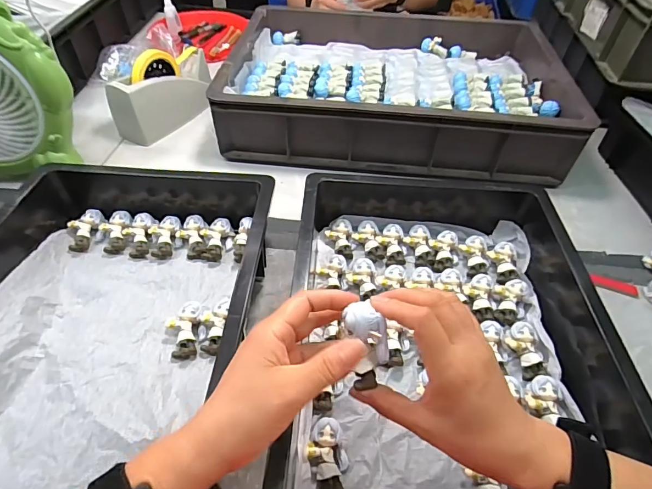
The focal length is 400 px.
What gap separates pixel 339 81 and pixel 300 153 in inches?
6.00

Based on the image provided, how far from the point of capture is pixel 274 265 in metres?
0.525

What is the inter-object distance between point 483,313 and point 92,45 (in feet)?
2.905

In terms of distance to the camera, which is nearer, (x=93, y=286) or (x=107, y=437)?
(x=107, y=437)

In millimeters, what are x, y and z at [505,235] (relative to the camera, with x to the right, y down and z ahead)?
(244, -13, 541)

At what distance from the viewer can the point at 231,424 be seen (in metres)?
0.218

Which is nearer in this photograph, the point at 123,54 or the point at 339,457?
the point at 339,457

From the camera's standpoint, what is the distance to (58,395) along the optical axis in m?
0.381

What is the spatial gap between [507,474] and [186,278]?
1.268 feet

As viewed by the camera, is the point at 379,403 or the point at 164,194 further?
the point at 164,194

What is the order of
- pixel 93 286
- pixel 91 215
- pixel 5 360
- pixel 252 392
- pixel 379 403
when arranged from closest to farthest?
pixel 252 392 → pixel 379 403 → pixel 5 360 → pixel 93 286 → pixel 91 215

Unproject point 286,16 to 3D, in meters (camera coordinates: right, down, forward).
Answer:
(-0.081, -0.465, 0.806)

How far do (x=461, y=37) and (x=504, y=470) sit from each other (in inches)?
30.79

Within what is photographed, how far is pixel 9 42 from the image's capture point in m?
0.476

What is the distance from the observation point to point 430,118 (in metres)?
0.579

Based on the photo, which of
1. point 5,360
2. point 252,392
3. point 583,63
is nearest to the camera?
point 252,392

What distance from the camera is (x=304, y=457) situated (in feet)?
1.129

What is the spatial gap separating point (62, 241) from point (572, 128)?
2.309 feet

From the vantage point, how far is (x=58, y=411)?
372mm

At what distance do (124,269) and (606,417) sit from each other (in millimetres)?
551

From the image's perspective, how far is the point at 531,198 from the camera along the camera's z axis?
50.5 centimetres

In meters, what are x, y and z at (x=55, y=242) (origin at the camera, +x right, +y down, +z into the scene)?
(-0.347, -0.002, 0.507)

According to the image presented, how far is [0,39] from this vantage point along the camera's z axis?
0.473 meters
